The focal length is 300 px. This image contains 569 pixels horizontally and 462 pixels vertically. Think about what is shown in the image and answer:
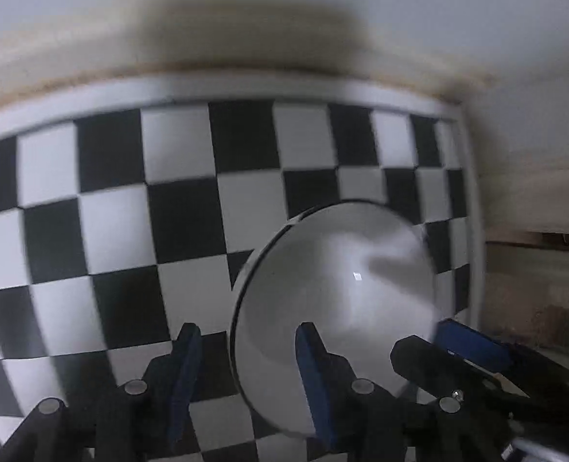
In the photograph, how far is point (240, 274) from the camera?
18.4 centimetres

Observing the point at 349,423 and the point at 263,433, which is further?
the point at 263,433

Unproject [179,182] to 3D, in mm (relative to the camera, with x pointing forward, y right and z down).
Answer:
(168, -62, -29)

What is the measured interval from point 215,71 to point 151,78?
0.042m

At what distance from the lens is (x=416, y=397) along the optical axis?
25.5 centimetres

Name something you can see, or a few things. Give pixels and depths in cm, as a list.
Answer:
- white bowl [334,306]: 20.8 cm
- checkered mat [50,238]: 13.6 cm

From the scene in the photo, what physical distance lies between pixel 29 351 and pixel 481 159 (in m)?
0.467

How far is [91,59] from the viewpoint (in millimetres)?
124

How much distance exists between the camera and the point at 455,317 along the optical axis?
27.8 cm

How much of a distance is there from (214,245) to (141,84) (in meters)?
0.114

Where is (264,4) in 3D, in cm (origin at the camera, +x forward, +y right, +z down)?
(13.1, -0.6, -12.7)

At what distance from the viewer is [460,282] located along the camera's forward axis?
278 millimetres

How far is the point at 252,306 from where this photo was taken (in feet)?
0.612

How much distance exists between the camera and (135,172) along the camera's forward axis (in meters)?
0.157

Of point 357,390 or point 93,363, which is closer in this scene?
point 357,390

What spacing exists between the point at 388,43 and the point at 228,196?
16.5 centimetres

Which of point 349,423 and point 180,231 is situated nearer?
point 349,423

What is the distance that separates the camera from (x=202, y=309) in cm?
17.4
